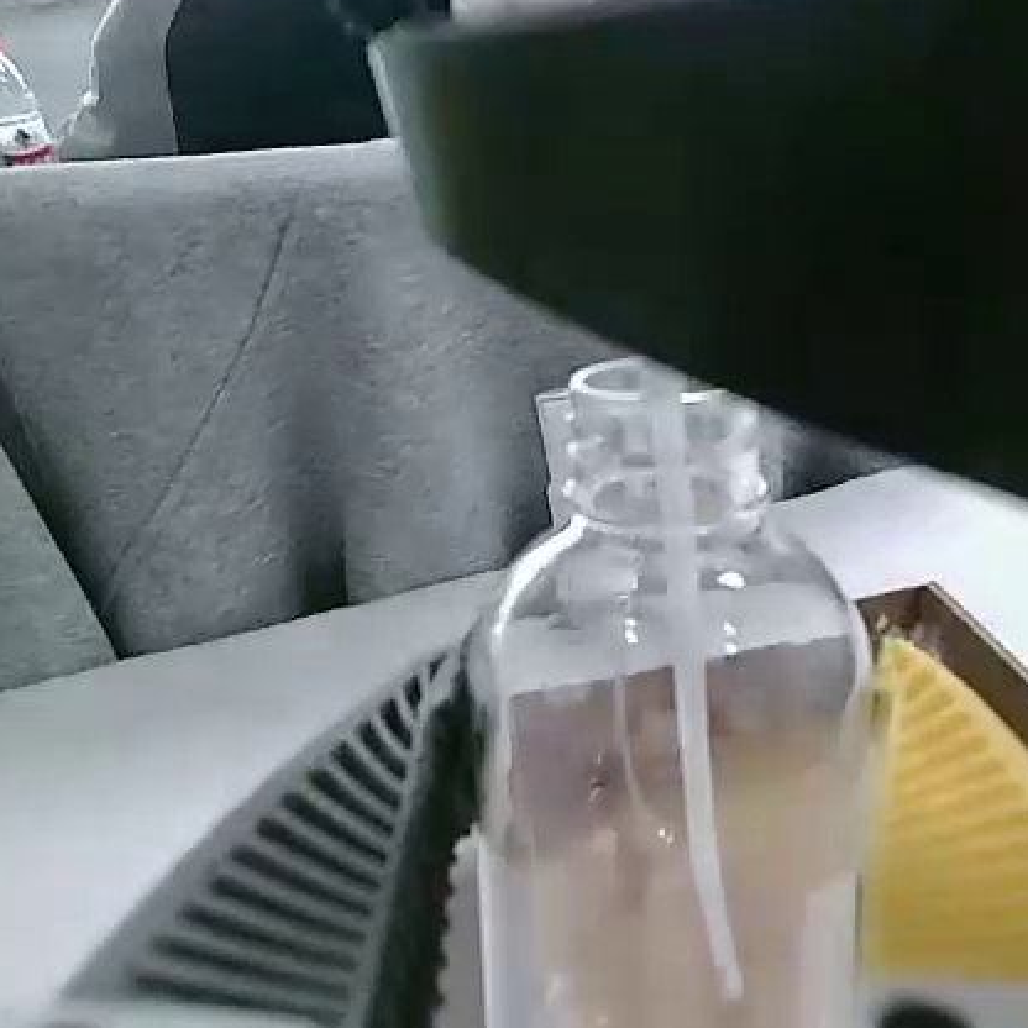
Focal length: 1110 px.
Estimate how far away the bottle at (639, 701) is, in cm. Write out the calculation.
Actual span ~ 4.1 cm
Edges: (475, 701), (871, 701)
Span in the image = 871 - 475 = 396 px
Depth = focal length * actual span / span in the image = 1110 * 4.1 / 396 = 11.5 cm
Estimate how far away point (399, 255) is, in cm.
48.7
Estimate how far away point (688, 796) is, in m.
0.108
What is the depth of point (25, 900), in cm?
40.0
